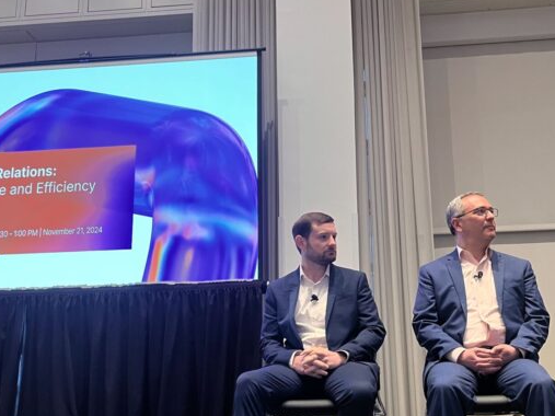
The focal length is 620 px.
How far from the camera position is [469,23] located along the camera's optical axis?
164 inches

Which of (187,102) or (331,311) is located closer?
(331,311)

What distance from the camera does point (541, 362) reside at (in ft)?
11.5

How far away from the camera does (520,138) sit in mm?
3912

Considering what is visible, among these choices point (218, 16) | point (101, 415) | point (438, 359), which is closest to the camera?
point (438, 359)

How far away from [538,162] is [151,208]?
2384 millimetres

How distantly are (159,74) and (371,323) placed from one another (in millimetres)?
1954

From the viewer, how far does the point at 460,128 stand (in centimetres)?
400

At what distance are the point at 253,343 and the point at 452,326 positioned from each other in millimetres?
1265

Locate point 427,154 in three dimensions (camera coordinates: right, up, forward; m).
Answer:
(0.90, 0.32, 3.69)

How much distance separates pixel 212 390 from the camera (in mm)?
3174

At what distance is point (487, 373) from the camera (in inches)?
79.8

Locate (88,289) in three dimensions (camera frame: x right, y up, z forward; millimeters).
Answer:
(-974, -427, 3320)

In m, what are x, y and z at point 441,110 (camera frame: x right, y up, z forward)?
(1.08, 0.64, 4.06)

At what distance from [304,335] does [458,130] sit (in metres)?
2.11

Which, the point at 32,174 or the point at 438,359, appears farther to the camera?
the point at 32,174

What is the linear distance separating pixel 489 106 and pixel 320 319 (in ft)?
7.30

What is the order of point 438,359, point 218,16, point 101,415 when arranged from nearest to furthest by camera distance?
point 438,359, point 101,415, point 218,16

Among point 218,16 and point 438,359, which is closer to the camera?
point 438,359

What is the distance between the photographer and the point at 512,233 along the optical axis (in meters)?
3.76

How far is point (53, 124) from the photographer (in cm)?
361

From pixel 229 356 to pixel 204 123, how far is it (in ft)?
4.13

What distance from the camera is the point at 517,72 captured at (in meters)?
4.04
